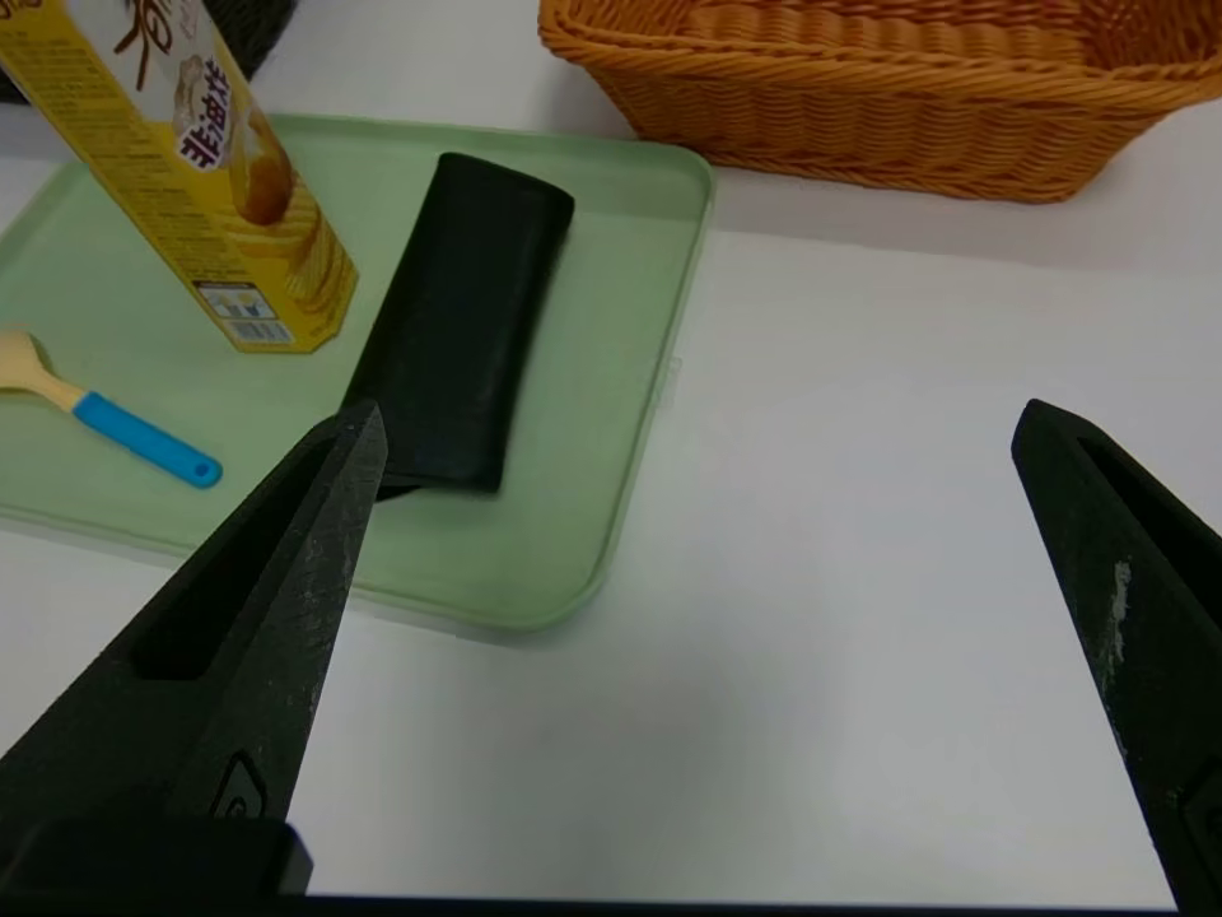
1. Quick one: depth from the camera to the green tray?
approximately 0.330 m
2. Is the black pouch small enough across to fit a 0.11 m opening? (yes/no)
yes
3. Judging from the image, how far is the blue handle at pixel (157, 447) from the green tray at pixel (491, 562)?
approximately 0.164 m
